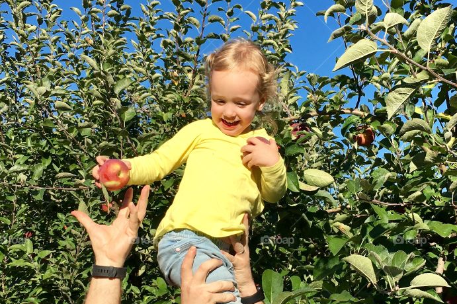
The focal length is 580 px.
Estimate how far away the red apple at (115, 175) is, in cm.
188.6
